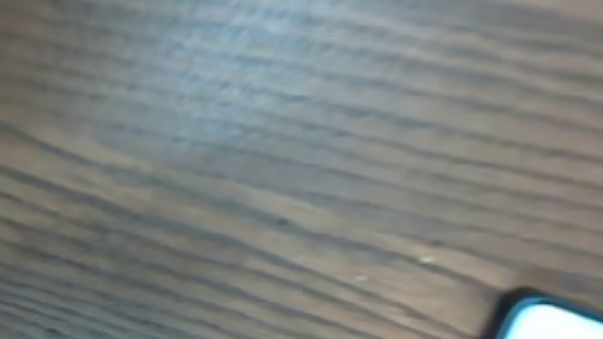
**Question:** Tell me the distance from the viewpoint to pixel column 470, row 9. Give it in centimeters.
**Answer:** 19.4

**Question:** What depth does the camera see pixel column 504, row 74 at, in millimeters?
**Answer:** 200

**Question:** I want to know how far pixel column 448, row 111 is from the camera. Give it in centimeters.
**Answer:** 19.8

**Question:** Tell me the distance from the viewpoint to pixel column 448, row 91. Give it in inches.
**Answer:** 7.7

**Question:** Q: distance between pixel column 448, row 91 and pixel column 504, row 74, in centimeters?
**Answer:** 1.6

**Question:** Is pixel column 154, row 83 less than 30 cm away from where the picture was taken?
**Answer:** Yes

